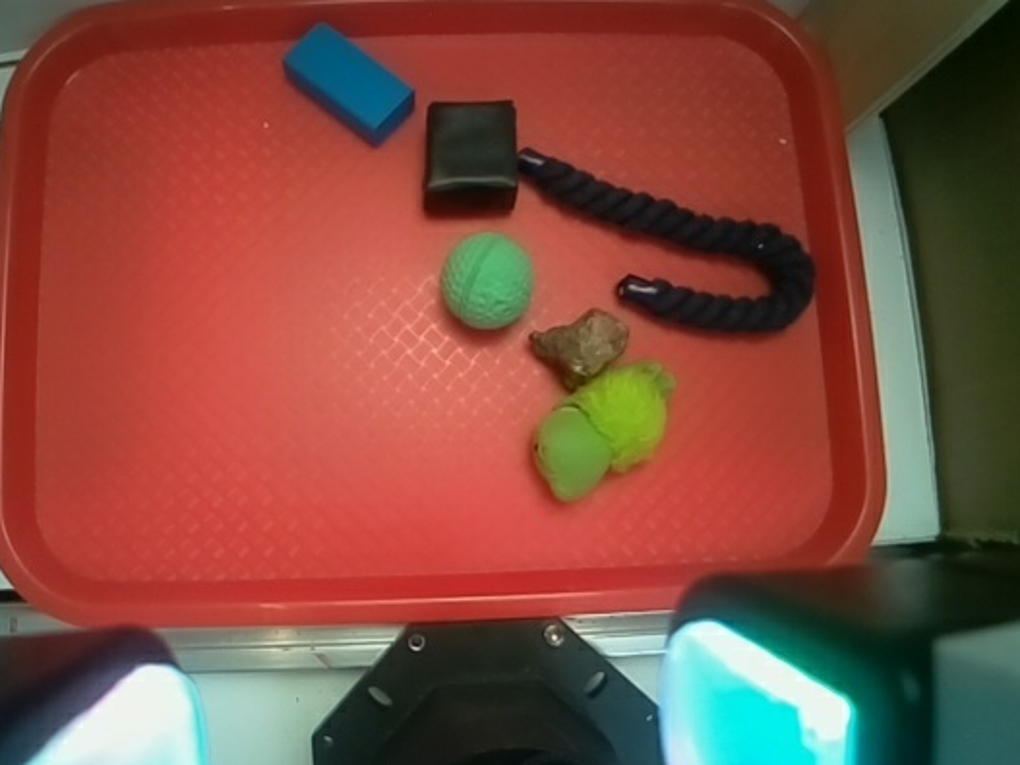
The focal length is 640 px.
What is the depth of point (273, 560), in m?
0.299
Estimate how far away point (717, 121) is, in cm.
32.3
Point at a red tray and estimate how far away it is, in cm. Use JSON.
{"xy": [240, 533], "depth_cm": 30.0}
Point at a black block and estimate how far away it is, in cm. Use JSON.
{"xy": [471, 157], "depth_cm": 30.1}
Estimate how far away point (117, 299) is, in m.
0.310
